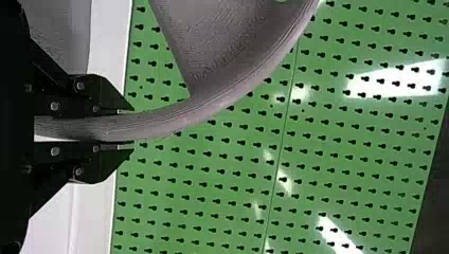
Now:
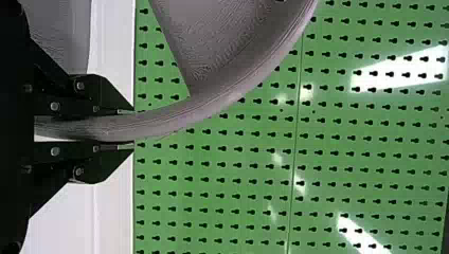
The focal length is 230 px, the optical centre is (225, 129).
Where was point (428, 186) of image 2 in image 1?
[404, 193]
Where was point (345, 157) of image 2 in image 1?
[329, 158]
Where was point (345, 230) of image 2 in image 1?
[321, 228]
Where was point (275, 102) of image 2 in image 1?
[266, 97]
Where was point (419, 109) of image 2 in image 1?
[405, 118]
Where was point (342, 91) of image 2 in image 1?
[333, 93]
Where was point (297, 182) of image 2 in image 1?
[279, 178]
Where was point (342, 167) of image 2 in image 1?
[325, 168]
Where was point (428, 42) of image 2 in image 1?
[421, 54]
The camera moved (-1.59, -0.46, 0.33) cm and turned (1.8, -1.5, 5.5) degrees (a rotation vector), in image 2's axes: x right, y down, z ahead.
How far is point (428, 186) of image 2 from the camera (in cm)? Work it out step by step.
Same point in image 1: (404, 193)
Lens distortion: small
Corrected for the turn = (404, 193) rotated by (-1.8, 1.5, -5.5) degrees = (421, 184)
Parallax in x = 421 − 428 = -7 px, too small to triangulate
Depth by eye ≈ 65.9 cm
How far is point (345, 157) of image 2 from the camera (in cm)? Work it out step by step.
Same point in image 1: (329, 158)
Lens distortion: small
Corrected for the turn = (329, 158) rotated by (-1.8, 1.5, -5.5) degrees = (339, 155)
Parallax in x = 339 − 345 = -6 px, too small to triangulate
Depth by eye ≈ 66.2 cm
